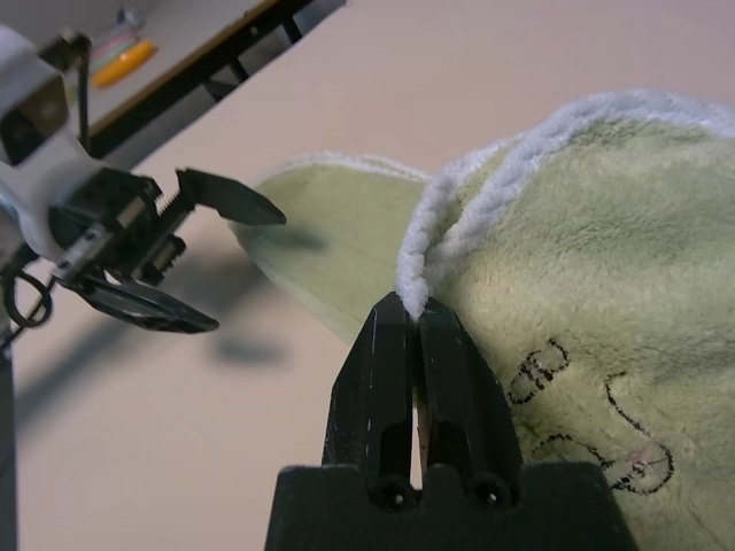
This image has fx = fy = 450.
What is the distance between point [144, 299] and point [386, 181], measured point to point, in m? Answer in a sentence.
distance from point [144, 299] to point [386, 181] is roughly 0.174 m
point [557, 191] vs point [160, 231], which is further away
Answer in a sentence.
Looking at point [557, 191] and point [160, 231], the one further back is point [160, 231].
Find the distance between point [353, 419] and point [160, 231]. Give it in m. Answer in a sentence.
Taking depth into account, point [353, 419] and point [160, 231] are 0.215 m apart.
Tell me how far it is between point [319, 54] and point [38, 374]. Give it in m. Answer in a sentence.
The estimated distance from point [38, 374] to point [319, 54] is 0.475 m.
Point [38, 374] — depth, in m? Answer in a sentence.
From the viewpoint of this photo, point [38, 374] is 0.349 m away.
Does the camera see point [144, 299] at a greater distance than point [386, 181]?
No
